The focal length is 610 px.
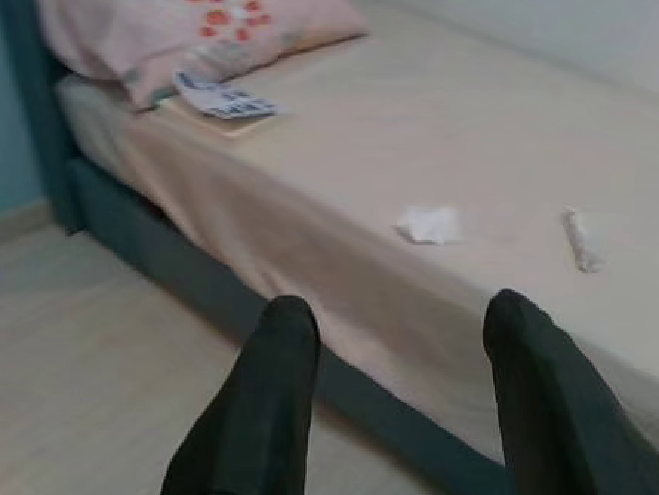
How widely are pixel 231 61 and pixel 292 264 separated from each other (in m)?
0.455

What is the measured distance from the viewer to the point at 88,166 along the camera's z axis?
128.7 cm

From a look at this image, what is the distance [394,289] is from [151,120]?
1.766 ft

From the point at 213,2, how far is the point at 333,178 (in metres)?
0.486

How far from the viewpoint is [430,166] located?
3.153 ft

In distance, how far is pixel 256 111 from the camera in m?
1.030

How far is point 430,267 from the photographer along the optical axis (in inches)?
31.00

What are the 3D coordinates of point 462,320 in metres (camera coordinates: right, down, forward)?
(0.171, 0.094, 0.764)

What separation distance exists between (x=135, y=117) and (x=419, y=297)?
2.022ft

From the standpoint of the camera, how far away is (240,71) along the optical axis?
1.184m

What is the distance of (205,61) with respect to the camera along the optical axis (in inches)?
43.80

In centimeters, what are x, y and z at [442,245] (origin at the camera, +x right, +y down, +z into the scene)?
(15.3, -0.3, 81.1)

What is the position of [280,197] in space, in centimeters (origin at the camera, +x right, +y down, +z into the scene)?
(-7.2, -7.4, 90.8)

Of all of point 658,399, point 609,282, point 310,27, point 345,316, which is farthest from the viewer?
point 310,27

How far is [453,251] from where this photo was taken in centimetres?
80.0

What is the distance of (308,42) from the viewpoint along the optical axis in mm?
1283

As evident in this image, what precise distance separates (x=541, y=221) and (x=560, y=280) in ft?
0.421

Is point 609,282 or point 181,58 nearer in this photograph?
point 609,282

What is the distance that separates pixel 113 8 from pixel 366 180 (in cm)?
56.7

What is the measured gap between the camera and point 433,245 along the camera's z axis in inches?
31.94

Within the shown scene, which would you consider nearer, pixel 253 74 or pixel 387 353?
pixel 387 353

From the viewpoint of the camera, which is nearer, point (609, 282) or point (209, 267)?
point (609, 282)

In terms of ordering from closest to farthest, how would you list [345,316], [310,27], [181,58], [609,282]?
[609,282] < [345,316] < [181,58] < [310,27]
